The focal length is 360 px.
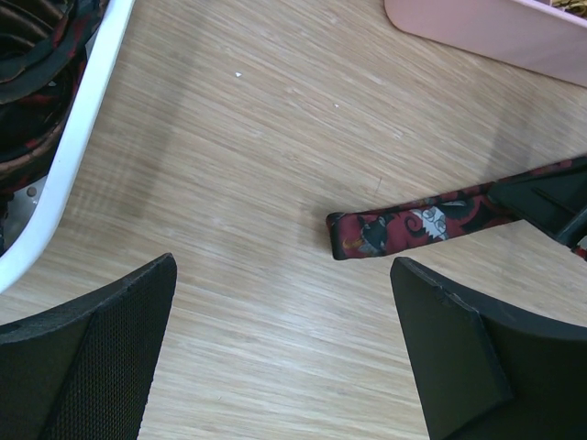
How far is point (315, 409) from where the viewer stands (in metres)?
0.284

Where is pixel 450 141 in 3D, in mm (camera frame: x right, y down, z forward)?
(145, -75, 333)

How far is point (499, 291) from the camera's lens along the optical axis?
34.8 cm

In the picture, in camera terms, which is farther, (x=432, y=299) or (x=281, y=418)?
(x=281, y=418)

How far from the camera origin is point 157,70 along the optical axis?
0.250 meters

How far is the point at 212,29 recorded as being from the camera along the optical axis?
0.864 ft

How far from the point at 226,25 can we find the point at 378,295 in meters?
0.245

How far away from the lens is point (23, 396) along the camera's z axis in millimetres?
67

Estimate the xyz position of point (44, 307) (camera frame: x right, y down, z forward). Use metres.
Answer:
(-0.158, 0.054, 0.226)

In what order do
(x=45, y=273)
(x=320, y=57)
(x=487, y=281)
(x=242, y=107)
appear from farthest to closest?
(x=487, y=281), (x=320, y=57), (x=242, y=107), (x=45, y=273)

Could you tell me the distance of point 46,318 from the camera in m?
0.085

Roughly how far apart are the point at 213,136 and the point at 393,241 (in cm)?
16.4

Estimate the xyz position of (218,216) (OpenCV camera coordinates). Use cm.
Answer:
(-5.5, -0.4, 26.2)

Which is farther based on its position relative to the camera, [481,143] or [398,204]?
[481,143]

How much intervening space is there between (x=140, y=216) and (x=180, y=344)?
9.3 centimetres

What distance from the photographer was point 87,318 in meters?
0.088

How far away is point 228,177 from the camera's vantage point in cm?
26.5

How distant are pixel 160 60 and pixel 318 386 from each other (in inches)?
10.71

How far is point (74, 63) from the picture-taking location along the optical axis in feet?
0.577

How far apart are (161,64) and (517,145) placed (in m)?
0.338

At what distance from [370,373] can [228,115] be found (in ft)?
0.776

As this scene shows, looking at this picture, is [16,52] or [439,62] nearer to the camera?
[16,52]

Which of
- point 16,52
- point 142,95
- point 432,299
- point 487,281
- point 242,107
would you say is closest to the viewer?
point 432,299
